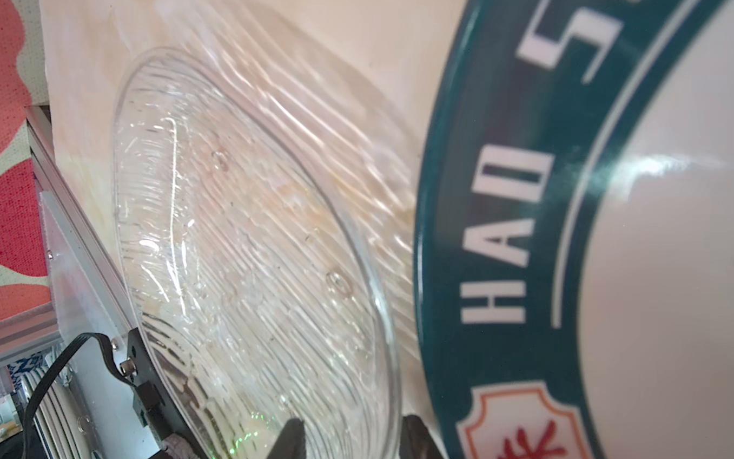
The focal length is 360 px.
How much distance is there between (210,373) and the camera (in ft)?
0.604

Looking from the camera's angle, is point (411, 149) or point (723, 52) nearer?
point (723, 52)

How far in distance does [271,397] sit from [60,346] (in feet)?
1.712

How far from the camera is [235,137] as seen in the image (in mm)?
122

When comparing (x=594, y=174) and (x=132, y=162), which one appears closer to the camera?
(x=594, y=174)

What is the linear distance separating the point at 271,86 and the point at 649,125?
0.090 m

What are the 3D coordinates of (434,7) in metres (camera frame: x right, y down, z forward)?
(0.013, -0.040, 0.070)

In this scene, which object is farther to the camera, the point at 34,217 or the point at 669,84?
the point at 34,217

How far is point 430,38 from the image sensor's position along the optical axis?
72 millimetres

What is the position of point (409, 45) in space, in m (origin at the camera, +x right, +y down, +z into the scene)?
(0.008, -0.035, 0.075)

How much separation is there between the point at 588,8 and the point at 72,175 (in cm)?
31.8

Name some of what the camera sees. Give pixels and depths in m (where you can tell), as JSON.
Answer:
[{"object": "clear glass plate", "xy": [242, 267]}, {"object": "green-rimmed plate", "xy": [501, 201], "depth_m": 0.062}]

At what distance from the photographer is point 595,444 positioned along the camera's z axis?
2.50 inches

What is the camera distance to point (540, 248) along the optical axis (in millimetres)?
61

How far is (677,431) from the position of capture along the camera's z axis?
0.058m

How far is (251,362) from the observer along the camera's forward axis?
15.4cm

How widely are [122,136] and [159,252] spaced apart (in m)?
0.058

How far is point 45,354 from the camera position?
0.499 meters
